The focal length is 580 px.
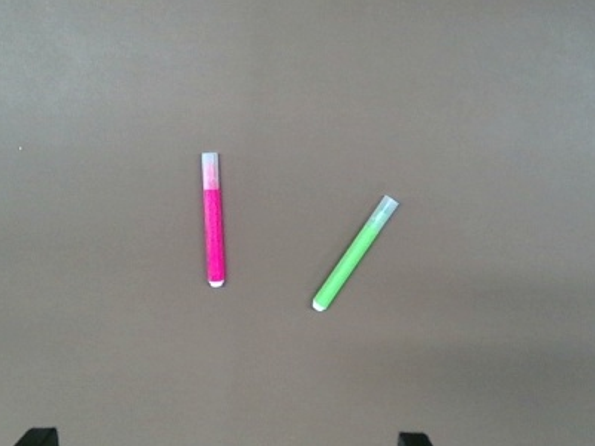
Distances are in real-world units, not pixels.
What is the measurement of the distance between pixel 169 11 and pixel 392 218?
29.1 centimetres

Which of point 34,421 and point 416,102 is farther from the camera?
point 34,421

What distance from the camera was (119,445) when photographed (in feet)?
1.977

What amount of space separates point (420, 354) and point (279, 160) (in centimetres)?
24.5

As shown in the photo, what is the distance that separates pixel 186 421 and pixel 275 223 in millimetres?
234

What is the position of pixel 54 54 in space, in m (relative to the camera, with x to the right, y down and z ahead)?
(-0.235, -0.163, 0.545)

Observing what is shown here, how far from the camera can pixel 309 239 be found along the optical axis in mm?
573

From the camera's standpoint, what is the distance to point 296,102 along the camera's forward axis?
1.818ft

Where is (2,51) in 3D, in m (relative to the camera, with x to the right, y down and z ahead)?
(-0.286, -0.167, 0.544)

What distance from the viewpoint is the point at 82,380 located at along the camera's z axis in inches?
23.29

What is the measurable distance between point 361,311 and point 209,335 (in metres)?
0.157

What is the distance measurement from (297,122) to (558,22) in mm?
259

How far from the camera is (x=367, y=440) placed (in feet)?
1.983

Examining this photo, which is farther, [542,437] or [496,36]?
[542,437]

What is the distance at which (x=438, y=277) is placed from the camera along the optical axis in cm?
58.0

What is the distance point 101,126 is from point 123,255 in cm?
13.0

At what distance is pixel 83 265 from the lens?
1.885 ft

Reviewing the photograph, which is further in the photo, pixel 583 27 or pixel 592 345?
pixel 592 345

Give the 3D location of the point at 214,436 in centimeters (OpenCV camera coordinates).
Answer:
(-8.9, 22.8, 60.2)

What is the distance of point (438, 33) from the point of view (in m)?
0.547

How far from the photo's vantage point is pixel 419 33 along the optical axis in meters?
0.546
